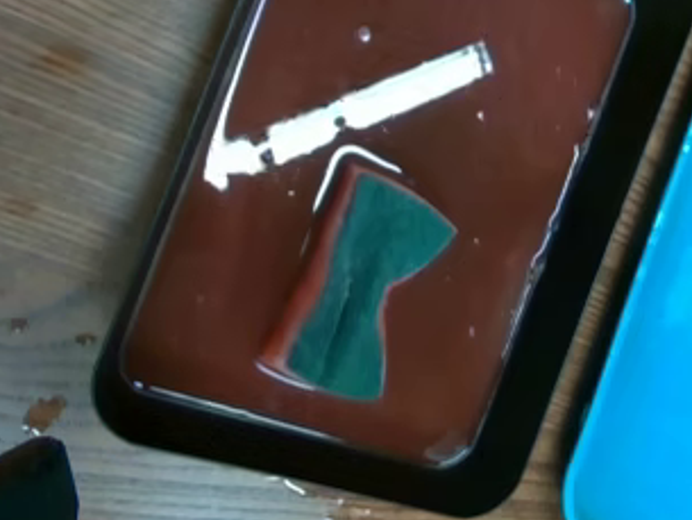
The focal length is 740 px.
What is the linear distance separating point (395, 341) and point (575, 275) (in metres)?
0.091

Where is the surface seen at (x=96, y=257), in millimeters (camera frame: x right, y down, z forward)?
(-99, -1, 311)

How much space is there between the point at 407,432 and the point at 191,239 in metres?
0.135

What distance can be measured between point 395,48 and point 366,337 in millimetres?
130

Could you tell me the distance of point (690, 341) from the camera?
1.268 feet

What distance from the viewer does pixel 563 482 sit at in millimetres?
368

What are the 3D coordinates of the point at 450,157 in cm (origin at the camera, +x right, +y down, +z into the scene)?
(4.9, -4.7, 33.6)

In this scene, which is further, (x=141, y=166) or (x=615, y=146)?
(x=615, y=146)

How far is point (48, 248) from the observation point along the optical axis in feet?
1.006

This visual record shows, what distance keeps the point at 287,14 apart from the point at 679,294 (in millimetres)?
248

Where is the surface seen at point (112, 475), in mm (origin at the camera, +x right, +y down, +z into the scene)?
(-97, 90, 327)

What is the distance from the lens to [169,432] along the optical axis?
31.1 cm

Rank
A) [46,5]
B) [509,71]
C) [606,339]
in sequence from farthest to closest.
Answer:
[606,339] → [509,71] → [46,5]

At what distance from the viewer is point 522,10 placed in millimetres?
331

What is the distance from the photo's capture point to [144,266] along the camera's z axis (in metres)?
0.313

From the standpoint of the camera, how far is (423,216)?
33.5cm

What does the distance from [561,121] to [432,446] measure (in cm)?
16.9

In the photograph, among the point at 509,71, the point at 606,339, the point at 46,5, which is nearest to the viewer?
the point at 46,5

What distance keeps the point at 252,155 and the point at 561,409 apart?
0.665 ft

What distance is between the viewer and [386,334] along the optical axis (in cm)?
34.2

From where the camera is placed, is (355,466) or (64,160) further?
(355,466)

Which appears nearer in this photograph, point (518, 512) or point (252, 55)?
point (252, 55)

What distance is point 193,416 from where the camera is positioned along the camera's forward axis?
0.325 meters
